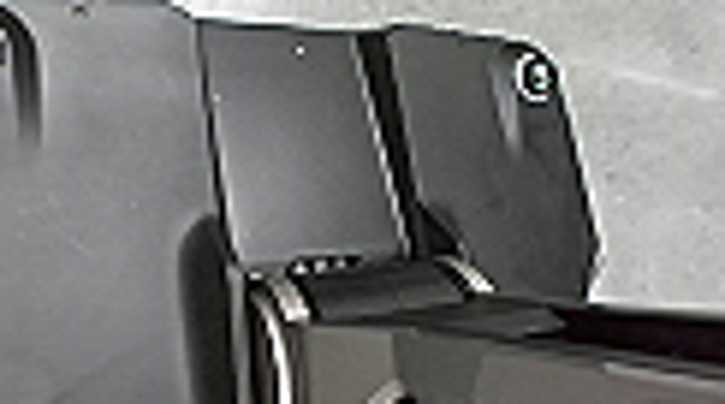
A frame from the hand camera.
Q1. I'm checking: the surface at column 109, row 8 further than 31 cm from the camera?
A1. Yes

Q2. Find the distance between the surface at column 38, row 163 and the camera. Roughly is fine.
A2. 0.38 m

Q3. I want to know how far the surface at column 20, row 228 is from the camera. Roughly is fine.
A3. 0.36 m

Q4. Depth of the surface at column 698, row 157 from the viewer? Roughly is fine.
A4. 1.25 m

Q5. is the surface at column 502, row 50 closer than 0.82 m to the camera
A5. Yes

